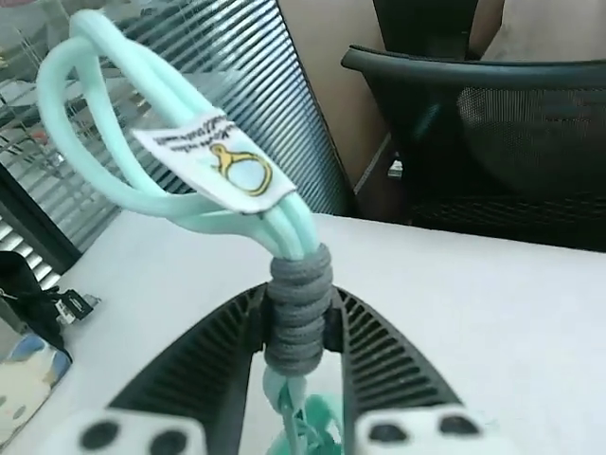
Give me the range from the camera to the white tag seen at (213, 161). Its depth is about 10.6 cm.
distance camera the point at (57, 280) 65.1 cm from the camera.
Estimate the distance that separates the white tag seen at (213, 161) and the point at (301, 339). ~5.8 cm
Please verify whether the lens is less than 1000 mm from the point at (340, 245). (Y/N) Y
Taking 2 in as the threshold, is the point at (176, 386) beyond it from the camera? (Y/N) Y
